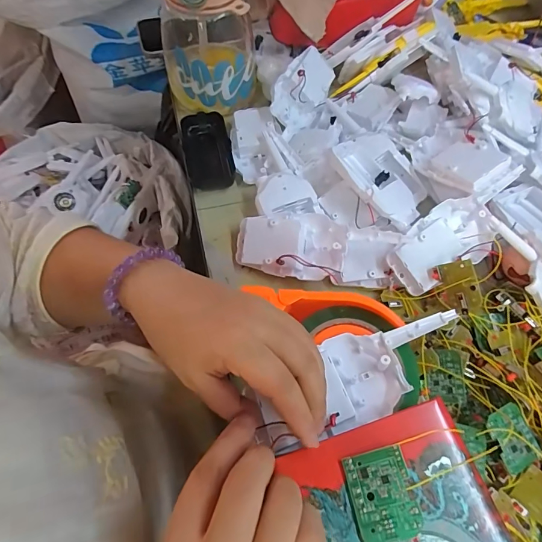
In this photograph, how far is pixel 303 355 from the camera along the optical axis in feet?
0.758

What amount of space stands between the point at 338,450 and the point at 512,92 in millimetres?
413

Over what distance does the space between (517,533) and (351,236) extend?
0.252 m

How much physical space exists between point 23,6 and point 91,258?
1.683 feet

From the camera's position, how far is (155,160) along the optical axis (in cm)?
63.7

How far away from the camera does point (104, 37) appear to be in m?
0.624

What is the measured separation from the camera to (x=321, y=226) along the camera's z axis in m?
0.370

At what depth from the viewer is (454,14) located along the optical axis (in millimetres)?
565

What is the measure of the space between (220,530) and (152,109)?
70.6cm

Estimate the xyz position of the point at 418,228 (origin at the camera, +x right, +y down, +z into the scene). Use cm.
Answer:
(14.4, -4.3, 35.8)

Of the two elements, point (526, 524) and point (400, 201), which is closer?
point (526, 524)

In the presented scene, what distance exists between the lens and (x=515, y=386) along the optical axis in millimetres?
293

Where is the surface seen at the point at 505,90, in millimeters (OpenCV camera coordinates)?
(259, -200, 391)

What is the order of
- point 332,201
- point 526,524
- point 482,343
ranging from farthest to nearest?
point 332,201 > point 482,343 > point 526,524

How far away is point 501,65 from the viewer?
1.485 feet

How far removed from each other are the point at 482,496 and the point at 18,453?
0.263 metres

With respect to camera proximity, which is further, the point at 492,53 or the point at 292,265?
the point at 492,53

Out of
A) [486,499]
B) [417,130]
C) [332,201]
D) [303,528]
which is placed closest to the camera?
[303,528]

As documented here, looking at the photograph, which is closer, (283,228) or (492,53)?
(283,228)

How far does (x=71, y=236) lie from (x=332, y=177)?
261 millimetres

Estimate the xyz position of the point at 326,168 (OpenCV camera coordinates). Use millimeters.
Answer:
(64, -117, 420)

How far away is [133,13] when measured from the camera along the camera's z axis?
607 millimetres

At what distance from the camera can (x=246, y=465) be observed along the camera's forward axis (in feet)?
0.649
